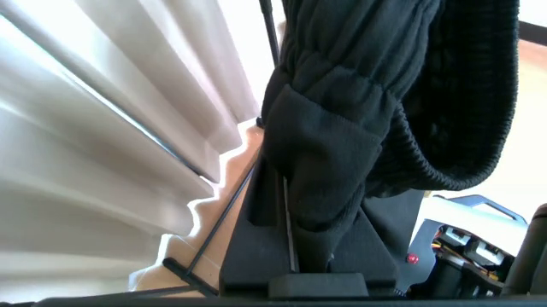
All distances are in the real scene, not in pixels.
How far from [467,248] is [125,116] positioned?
43.26 inches

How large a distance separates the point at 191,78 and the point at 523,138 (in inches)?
52.63

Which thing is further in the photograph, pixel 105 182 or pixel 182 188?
pixel 182 188

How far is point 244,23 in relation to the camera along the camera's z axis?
980 millimetres

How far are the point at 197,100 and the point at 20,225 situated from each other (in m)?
0.546

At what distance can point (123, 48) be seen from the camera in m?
0.645

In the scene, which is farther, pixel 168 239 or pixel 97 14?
pixel 168 239

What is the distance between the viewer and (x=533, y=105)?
1.191 m

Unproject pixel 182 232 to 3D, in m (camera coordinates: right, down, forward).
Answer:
(-0.365, 0.325, 1.154)

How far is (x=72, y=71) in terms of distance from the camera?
530 mm

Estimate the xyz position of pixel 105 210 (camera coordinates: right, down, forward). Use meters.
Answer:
(-0.459, 0.156, 0.770)

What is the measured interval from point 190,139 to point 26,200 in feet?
1.566

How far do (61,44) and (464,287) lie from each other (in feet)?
3.729

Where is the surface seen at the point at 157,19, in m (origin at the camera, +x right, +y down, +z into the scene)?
(-0.258, -0.311, 0.633)

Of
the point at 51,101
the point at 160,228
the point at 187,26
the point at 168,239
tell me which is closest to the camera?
the point at 51,101

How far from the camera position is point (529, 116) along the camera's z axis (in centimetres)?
117.7

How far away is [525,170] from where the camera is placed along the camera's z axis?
1097 millimetres

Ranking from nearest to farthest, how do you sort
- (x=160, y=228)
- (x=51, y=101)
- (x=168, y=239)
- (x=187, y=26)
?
(x=51, y=101)
(x=187, y=26)
(x=160, y=228)
(x=168, y=239)

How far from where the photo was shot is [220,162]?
1289 millimetres

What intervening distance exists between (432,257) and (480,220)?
0.652 feet

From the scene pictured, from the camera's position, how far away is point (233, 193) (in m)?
1.268

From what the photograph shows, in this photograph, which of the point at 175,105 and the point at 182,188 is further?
the point at 182,188

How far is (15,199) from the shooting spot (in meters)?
0.581
